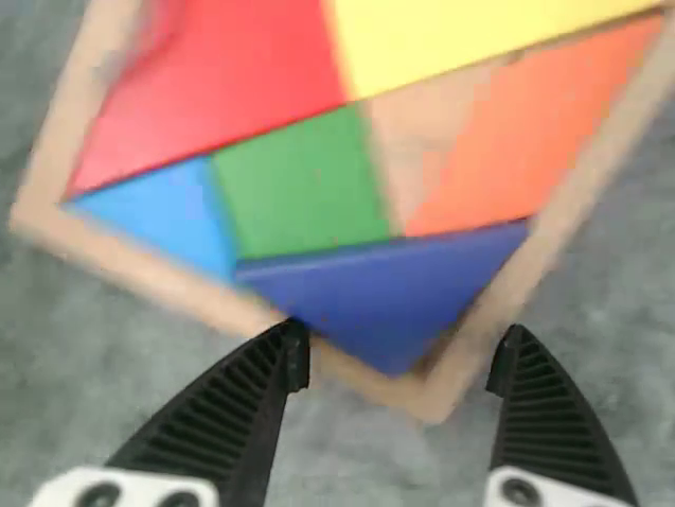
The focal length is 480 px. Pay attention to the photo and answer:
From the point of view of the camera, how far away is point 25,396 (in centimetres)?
13.2

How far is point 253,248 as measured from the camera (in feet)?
0.372

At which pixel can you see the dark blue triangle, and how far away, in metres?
[380,286], 0.112 metres

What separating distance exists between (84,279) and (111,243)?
0.018 metres

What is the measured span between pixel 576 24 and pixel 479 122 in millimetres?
28

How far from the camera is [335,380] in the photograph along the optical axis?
13.0 centimetres

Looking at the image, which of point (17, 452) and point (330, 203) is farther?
point (17, 452)

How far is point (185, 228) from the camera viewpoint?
11.2cm

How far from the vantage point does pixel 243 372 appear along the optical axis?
10.4cm

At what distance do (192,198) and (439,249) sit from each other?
5.8cm

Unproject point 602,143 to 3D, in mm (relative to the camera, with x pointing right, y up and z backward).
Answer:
(61, 25, -108)

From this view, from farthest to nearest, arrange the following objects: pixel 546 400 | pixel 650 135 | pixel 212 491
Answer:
pixel 650 135, pixel 546 400, pixel 212 491

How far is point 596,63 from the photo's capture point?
10.4cm

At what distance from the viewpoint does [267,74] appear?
0.340 feet

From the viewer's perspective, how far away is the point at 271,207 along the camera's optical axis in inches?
4.36

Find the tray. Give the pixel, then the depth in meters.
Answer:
(440, 385), 0.122 meters

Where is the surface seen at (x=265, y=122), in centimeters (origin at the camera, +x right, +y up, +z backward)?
(-1.6, 2.9, -10.6)

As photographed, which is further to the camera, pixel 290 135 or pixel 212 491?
pixel 290 135

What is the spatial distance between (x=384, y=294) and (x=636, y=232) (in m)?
0.068
